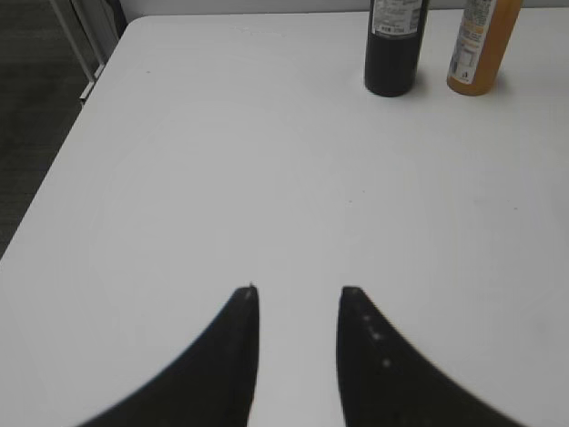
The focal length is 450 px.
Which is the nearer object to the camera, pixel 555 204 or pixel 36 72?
pixel 555 204

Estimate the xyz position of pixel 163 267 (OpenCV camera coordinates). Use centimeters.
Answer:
(-10.5, 4.7, 39.3)

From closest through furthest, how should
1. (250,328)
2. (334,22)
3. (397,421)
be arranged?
(397,421) < (250,328) < (334,22)

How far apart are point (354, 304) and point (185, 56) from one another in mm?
574

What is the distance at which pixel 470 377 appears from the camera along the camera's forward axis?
12.50 inches

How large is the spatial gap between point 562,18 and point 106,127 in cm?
62.5

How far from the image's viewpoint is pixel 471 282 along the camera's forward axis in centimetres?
36.4

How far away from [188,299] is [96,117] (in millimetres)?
284

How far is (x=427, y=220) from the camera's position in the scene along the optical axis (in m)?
0.408

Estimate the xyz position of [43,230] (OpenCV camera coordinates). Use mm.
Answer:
(-227, 16, 427)

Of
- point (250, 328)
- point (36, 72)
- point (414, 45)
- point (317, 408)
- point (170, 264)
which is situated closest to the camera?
point (250, 328)

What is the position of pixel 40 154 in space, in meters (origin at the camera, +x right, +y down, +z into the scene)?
(-0.843, -0.205, 1.563)

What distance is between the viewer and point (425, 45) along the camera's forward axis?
0.594 meters

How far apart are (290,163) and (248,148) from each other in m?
0.053

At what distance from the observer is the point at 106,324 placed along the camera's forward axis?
14.24 inches

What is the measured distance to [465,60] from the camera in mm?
493

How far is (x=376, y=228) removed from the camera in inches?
15.98

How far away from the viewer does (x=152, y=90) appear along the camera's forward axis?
0.561 metres

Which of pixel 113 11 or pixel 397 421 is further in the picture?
pixel 113 11

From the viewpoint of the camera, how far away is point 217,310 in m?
0.363

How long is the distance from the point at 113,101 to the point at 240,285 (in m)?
0.317

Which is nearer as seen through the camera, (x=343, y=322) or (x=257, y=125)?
(x=343, y=322)

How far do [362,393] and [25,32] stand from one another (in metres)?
2.542
